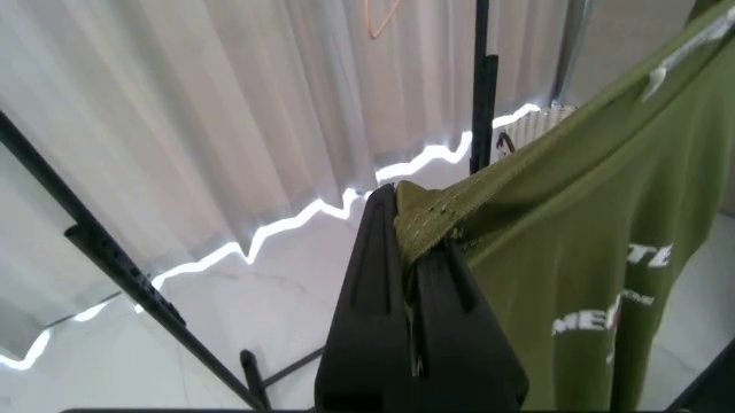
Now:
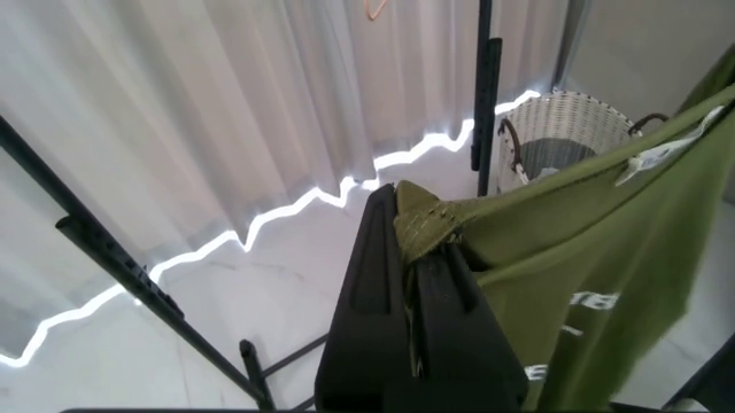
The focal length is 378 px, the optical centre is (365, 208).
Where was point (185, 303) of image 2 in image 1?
[187, 312]
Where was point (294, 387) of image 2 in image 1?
[293, 397]
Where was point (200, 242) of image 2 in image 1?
[203, 253]
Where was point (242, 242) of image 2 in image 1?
[245, 254]
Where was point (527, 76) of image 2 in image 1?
[526, 90]
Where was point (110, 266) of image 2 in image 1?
[115, 274]
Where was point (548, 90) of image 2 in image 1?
[547, 104]
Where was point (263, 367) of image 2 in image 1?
[263, 378]
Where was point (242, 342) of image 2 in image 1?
[243, 352]
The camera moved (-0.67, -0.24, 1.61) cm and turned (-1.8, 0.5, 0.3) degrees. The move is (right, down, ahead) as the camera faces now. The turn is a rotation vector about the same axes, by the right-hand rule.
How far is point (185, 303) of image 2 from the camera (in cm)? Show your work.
Match in image 1: (187, 312)
Lens distortion: small
Without the rotation = (187, 312) rotated by (1.8, -0.5, -0.3) degrees = (185, 301)
Shift in y = 301 - 303 = -2 px, too small to triangulate
Estimated depth ≈ 128.5 cm
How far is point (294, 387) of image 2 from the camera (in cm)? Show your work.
Match in image 1: (293, 397)
Lens distortion: small
Without the rotation = (293, 397) rotated by (1.8, -0.5, -0.3) degrees = (292, 383)
Shift in y = 383 - 387 = -4 px, too small to triangulate
Estimated depth ≈ 103.9 cm
